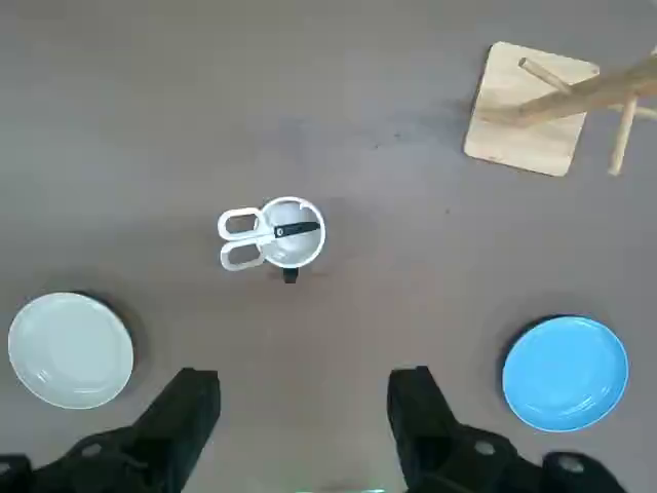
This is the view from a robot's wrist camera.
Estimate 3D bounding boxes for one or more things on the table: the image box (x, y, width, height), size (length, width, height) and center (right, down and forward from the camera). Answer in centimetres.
white cup: [218, 196, 107, 86]; [12.9, 11.7, 11.2]; [-7.3, -2.0, 55.9] cm

